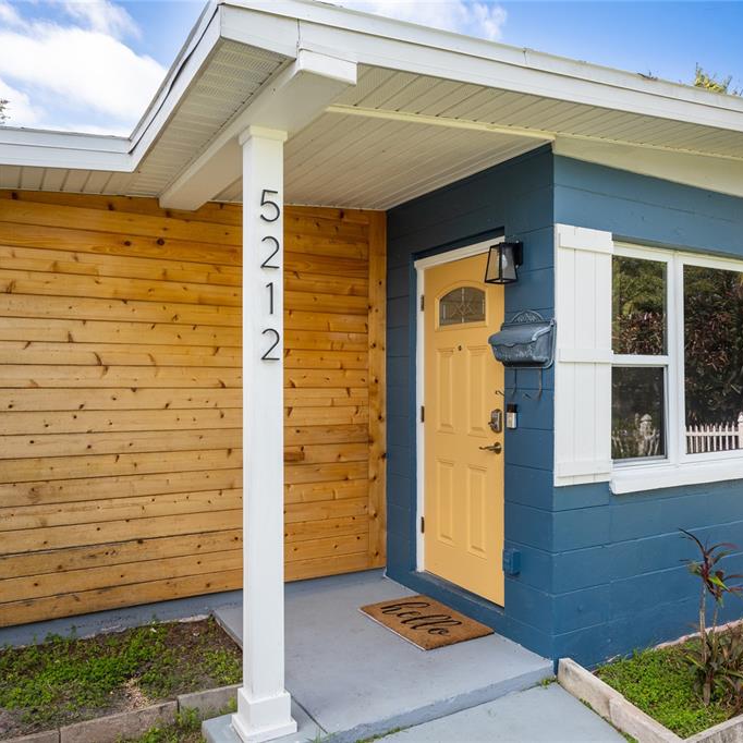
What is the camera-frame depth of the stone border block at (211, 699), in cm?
279.1
